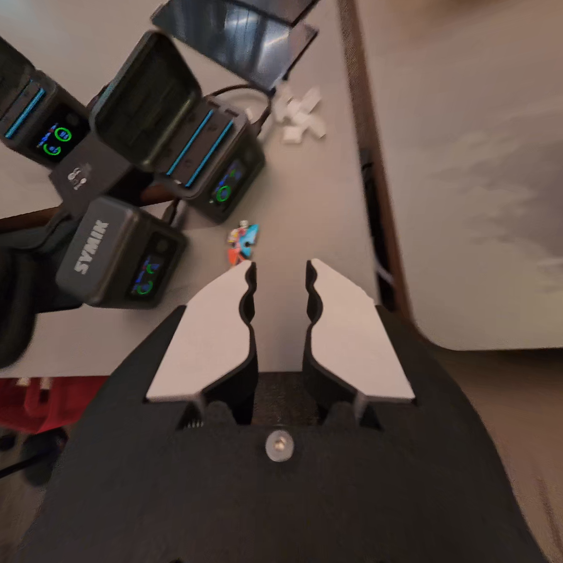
What's the depth to the surface at (224, 83)?
Answer: 9.2 inches
Tell me the distance between the camera and the surface at (235, 496).
Answer: 1.7 inches
Depth to the surface at (52, 8), please.
Answer: 12.6 inches
I want the one farther from the camera, the surface at (113, 230) or the surface at (6, 90).
Answer: The surface at (6, 90)
I need to know which of the surface at (361, 266) and the surface at (217, 19) is farther from the camera.
Answer: The surface at (217, 19)
